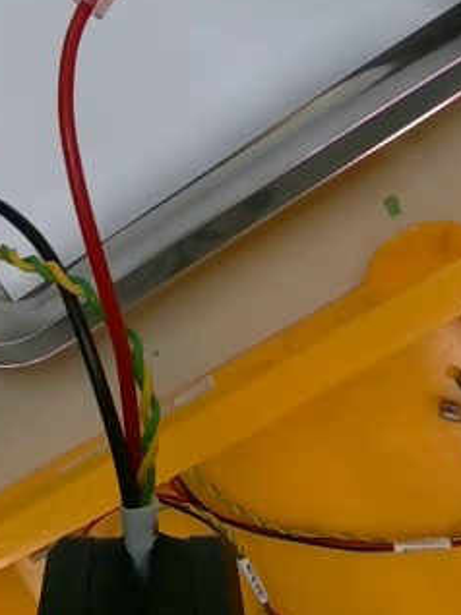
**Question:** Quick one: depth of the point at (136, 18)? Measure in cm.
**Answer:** about 26.9 cm

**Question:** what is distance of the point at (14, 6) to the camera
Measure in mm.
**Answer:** about 265 mm

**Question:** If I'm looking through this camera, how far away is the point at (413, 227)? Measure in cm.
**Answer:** about 30.5 cm

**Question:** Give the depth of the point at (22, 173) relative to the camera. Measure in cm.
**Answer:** about 28.7 cm

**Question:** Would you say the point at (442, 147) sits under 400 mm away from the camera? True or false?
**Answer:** true

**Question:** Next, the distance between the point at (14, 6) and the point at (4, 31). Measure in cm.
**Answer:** about 1.0 cm

